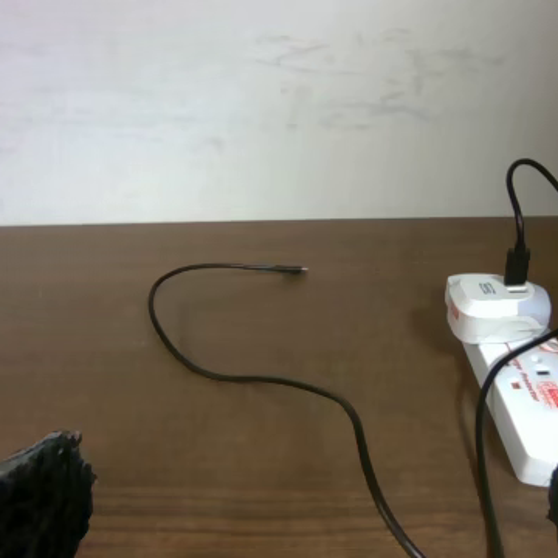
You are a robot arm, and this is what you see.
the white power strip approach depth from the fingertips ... 17.5 cm
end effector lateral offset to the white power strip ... 13.3 cm to the right
